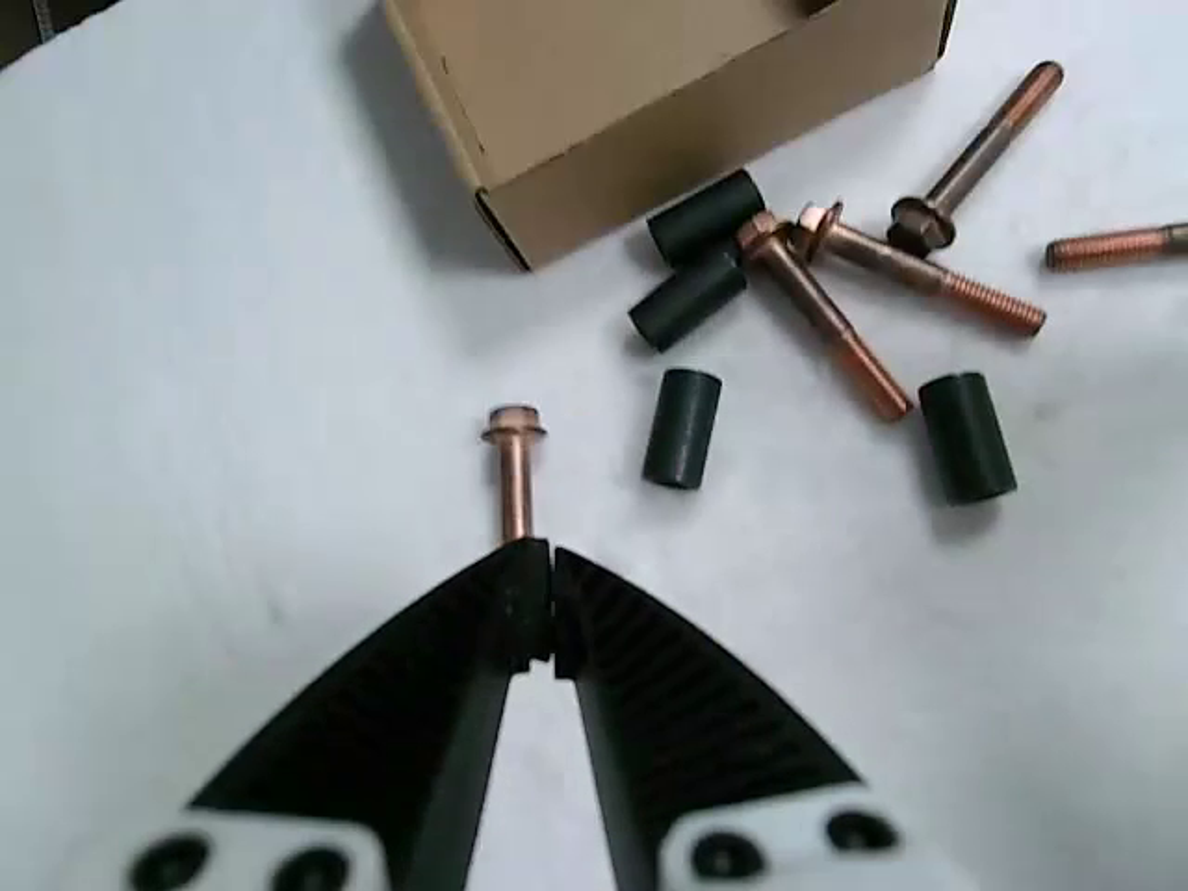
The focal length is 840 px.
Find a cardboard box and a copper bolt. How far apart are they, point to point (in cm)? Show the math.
Cardboard box: at (583, 112), depth ≈ 30.1 cm
Copper bolt: at (765, 245), depth ≈ 25.2 cm
Difference in the image plane ≈ 8.1 cm
Depth difference = 30.1 - 25.2 = 4.9 cm
Distance = sqrt(difference in the image plane^2 + depth difference^2) = sqrt(8.1^2 + 4.9^2) = 9.5 cm
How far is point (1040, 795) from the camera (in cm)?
21.0
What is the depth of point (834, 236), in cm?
25.1
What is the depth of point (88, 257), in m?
0.325
